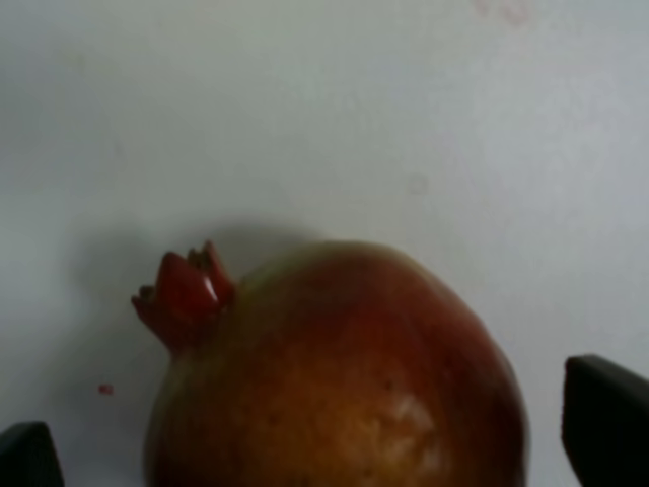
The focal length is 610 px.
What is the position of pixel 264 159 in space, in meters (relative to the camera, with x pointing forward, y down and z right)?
(0.146, -0.019, -0.014)

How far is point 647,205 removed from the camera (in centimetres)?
15.7

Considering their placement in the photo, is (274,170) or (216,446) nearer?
(216,446)

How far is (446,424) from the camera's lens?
0.307 ft

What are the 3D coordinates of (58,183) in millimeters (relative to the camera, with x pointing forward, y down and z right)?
(143, -13, -61)

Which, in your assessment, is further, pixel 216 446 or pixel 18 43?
pixel 18 43

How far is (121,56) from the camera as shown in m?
0.140

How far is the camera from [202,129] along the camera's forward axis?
14.4 centimetres

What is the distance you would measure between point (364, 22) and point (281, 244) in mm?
55

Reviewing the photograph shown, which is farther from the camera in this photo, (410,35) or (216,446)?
(410,35)

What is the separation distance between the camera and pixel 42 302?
0.480 feet

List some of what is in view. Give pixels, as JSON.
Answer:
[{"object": "pomegranate", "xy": [335, 386]}]

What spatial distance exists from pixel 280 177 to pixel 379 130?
0.026m

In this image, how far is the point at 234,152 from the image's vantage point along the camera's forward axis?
0.477 feet

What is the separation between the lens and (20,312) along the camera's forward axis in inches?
5.75

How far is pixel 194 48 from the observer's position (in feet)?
0.463

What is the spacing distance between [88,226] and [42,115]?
0.088 ft

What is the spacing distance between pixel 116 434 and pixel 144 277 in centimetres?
4.0
